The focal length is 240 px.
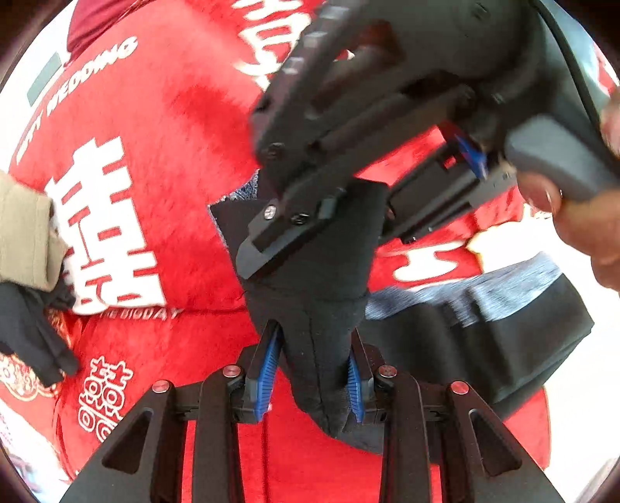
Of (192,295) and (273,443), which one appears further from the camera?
(192,295)

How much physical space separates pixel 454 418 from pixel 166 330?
475mm

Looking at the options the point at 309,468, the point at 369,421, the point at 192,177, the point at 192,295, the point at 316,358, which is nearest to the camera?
the point at 369,421

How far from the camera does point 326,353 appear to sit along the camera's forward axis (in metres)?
0.10

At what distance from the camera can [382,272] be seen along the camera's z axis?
14.47 inches

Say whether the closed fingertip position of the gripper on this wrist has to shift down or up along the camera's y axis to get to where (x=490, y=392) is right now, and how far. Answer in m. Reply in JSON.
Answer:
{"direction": "down", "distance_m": 0.105}

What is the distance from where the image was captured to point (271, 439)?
0.776 ft

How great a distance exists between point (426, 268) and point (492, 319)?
0.466 ft

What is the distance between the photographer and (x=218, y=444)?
0.05 meters

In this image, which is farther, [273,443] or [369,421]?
[273,443]

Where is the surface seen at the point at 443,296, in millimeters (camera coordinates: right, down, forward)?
(180, 46, 290)

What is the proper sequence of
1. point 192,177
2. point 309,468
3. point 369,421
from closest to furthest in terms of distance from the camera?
point 369,421, point 309,468, point 192,177

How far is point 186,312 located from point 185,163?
278 mm

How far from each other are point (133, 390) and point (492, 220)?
71.1cm

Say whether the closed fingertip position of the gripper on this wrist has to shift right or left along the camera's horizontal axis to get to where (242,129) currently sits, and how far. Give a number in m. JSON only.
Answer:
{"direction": "left", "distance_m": 0.085}

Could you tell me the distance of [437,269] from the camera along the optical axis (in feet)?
1.15

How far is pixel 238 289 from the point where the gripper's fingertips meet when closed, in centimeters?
29.7

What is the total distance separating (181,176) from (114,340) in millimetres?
402

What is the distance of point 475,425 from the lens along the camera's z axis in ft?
0.16

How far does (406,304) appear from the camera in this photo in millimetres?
302

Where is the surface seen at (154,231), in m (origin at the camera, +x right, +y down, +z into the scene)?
(-0.257, -0.050, 0.330)

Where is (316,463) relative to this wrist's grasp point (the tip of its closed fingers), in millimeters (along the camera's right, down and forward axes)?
(7, 204, 80)

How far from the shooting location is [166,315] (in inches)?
16.30

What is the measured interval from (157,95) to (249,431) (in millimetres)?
459

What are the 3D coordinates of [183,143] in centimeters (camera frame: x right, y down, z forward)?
(-17.2, -16.1, 26.1)

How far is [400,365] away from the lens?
0.25m

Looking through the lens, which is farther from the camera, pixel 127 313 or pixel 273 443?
pixel 127 313
